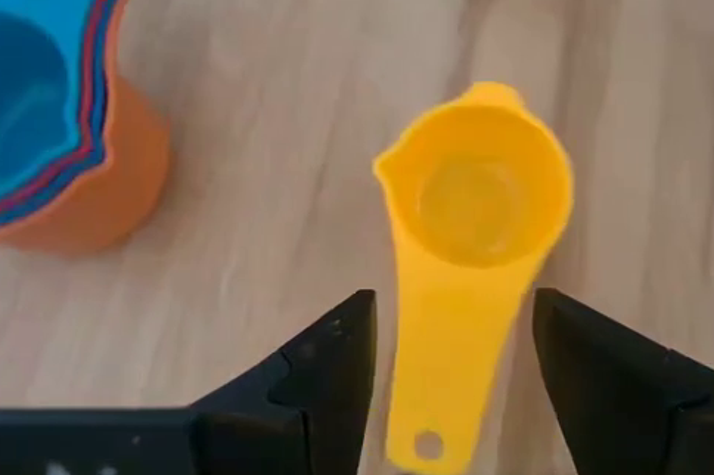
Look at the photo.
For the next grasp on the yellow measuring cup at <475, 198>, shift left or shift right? It's right for the yellow measuring cup at <475, 198>.
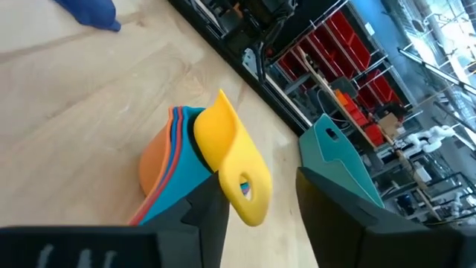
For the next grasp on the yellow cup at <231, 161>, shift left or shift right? It's left for the yellow cup at <231, 161>.
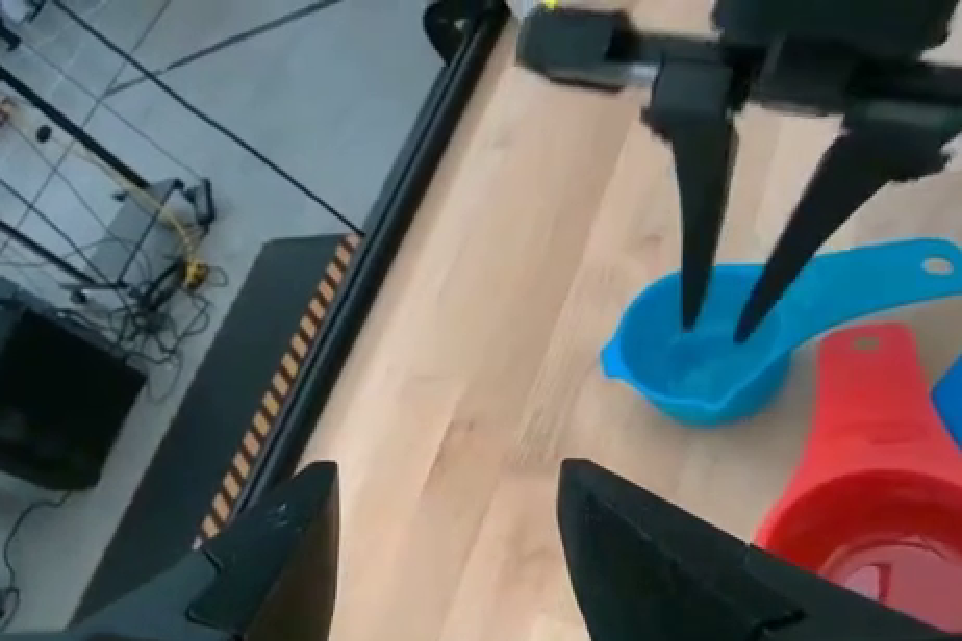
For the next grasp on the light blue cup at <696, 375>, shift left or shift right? It's right for the light blue cup at <696, 375>.
